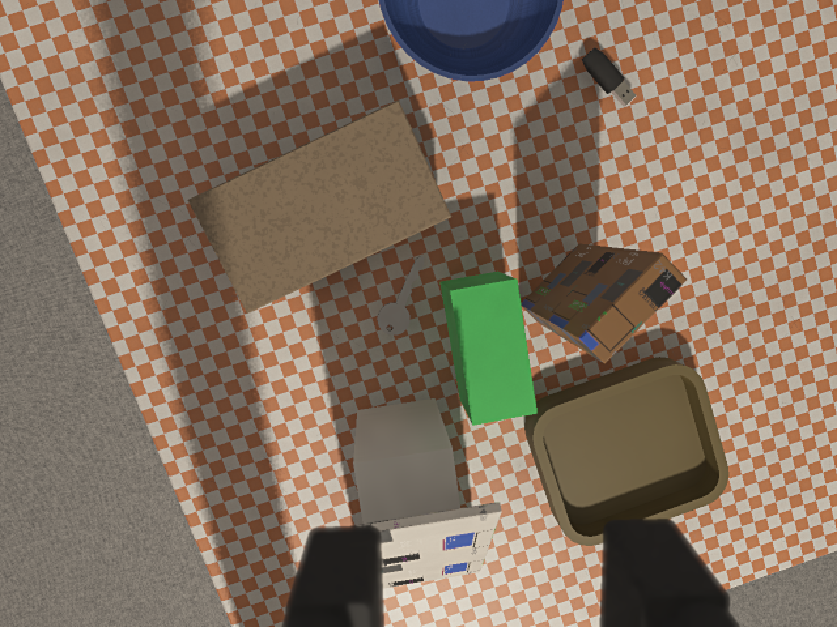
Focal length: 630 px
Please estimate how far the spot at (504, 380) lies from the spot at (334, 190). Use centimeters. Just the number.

14

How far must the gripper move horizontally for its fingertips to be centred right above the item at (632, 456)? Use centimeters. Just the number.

17

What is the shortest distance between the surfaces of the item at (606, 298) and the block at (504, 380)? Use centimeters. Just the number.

1

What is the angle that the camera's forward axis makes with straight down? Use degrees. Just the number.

9

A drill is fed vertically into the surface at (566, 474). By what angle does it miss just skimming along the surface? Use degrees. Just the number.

90

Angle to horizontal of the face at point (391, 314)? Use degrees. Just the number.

0

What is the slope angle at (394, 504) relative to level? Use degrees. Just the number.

0

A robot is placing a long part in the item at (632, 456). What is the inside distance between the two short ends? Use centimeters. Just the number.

10

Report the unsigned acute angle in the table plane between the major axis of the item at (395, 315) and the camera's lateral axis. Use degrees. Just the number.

74

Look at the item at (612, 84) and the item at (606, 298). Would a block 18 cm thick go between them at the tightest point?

No.

